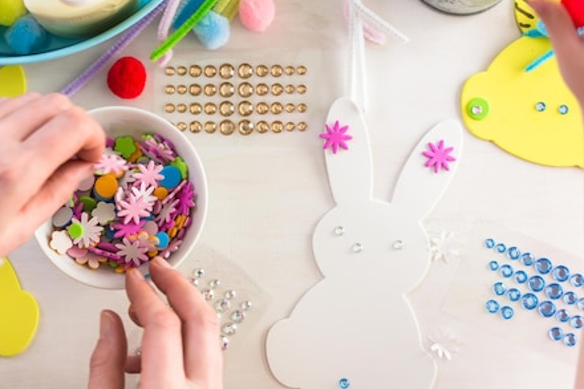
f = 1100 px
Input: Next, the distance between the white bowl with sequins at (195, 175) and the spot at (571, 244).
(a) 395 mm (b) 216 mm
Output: b
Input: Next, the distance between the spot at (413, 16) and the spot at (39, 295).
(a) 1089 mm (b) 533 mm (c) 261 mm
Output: c
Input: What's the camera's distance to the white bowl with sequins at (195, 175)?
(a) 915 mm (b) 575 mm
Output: b
